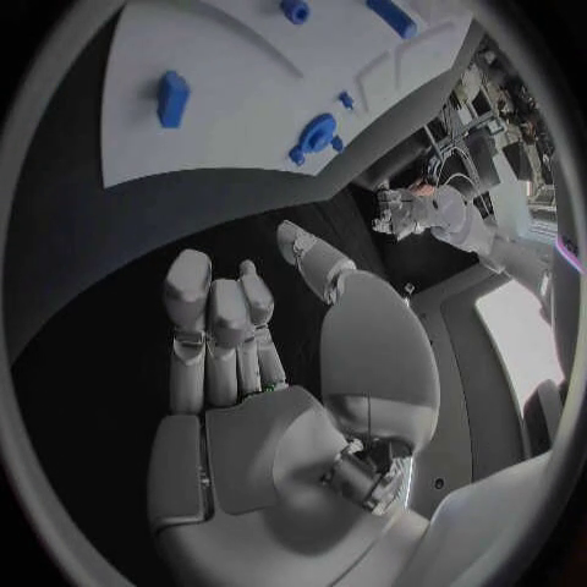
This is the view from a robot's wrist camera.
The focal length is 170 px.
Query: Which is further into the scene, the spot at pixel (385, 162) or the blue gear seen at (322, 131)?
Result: The spot at pixel (385, 162) is the farther one.
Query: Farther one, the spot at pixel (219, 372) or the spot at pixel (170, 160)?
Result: That's the spot at pixel (170, 160).
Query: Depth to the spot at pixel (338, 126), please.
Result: Approximately 0.213 m.
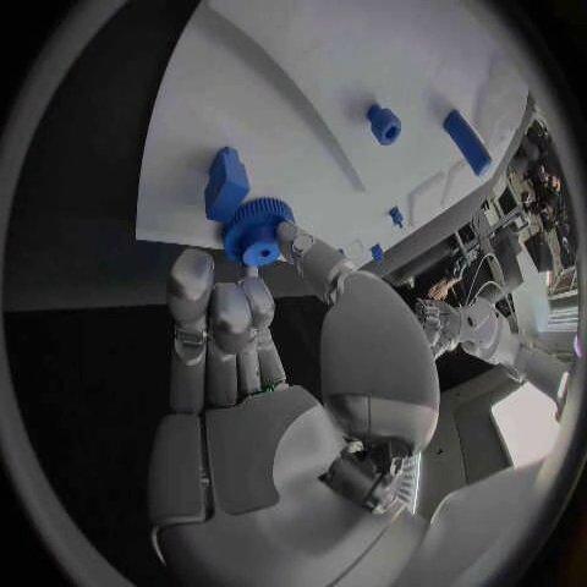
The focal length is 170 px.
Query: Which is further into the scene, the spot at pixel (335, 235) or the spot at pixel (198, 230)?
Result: The spot at pixel (335, 235) is the farther one.
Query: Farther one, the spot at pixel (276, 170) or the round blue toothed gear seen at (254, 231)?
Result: That's the round blue toothed gear seen at (254, 231).
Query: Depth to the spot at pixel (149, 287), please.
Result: Approximately 0.150 m.
